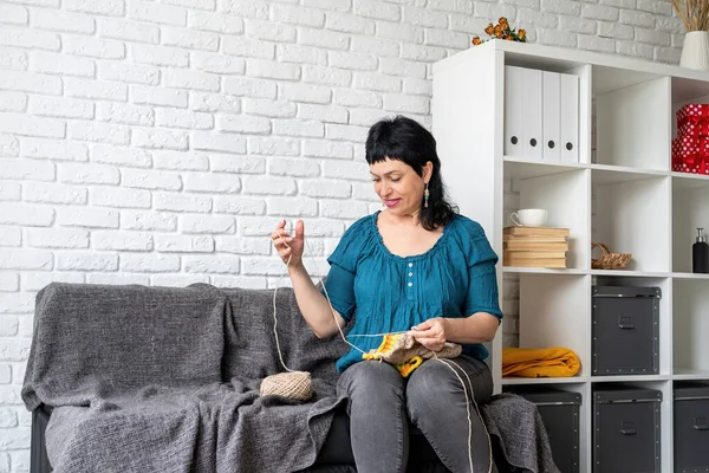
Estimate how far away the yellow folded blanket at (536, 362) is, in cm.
315.2
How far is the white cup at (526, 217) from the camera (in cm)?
320.5
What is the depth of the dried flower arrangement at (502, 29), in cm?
326.2
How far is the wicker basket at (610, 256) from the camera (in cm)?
339.8
